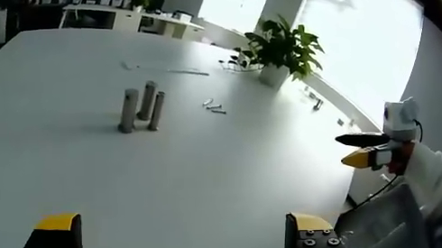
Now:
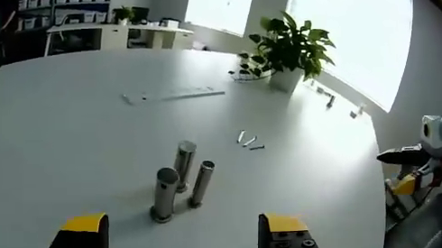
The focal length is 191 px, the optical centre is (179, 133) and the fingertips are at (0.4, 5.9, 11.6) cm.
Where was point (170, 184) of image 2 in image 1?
[132, 97]
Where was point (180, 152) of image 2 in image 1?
[146, 86]
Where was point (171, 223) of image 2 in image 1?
[132, 134]
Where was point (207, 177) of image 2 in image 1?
[160, 102]
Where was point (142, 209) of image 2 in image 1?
[111, 124]
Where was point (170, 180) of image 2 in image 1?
[133, 95]
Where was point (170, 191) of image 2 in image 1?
[132, 105]
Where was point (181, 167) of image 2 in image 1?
[146, 98]
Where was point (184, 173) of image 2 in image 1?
[148, 105]
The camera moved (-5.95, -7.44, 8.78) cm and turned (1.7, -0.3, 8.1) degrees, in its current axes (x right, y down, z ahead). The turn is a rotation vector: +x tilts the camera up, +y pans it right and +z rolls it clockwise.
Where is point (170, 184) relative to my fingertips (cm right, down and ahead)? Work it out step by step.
Same point in image 1: (132, 97)
Lens distortion: small
Corrected for the turn = (132, 97) rotated by (-1.7, 0.3, -8.1) degrees = (129, 110)
Shift in y = 110 - 184 = -74 px
Pixels from centre = 110 - 133 = -23 px
Depth = (focal length × move down - pixels from centre × move ahead) / shift = (191 × (-7.44) - (-23) × 8.78) / (-74) = (-1421.04 - (-201.94)) / (-74) = -1219.1 / (-74) = 16.5 cm
Right of the camera ≈ -0.9 cm
Down from the camera ≈ 4.5 cm
Offset = (right, down, depth) - fingertips = (-0.9, 4.5, 16.5) - (0.4, 5.9, 11.6) = (-1.3, -1.4, 4.9) cm
Would closing now pinch that exact spot? no
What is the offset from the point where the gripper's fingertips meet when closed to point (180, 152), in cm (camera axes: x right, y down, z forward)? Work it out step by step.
Same point in image 1: (146, 86)
Lens distortion: small
Corrected for the turn = (146, 86) rotated by (-1.7, 0.3, -8.1) degrees = (141, 97)
Shift in y = 97 - 152 = -55 px
Pixels from centre = 97 - 133 = -36 px
Depth = (focal length × move down - pixels from centre × move ahead) / shift = (191 × (-7.44) - (-36) × 8.78) / (-55) = (-1421.04 - (-316.08)) / (-55) = -1104.96 / (-55) = 20.1 cm
Right of the camera = (x - centre x) × depth / focal length = (180 - 179) × 20.1 / 191 = 0.1 cm
Down from the camera = (y - centre y) × depth / focal length = (152 - 133) × 20.1 / 191 = 2.0 cm
Offset = (right, down, depth) - fingertips = (0.1, 2.0, 20.1) - (0.4, 5.9, 11.6) = (-0.3, -3.9, 8.5) cm
Would closing now pinch that exact spot? no
